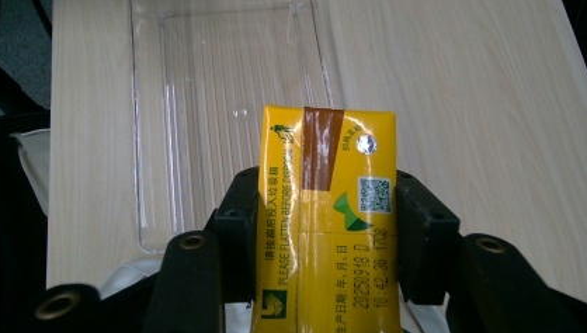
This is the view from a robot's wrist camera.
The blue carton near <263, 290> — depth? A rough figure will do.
I can't find the blue carton in this picture.
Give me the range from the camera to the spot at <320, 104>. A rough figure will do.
I'd say 33 cm.
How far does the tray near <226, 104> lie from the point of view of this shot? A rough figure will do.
Approximately 32 cm.
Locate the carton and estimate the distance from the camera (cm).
<329, 224>, 8 cm
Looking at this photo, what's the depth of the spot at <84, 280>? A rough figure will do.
Roughly 27 cm from the viewpoint.
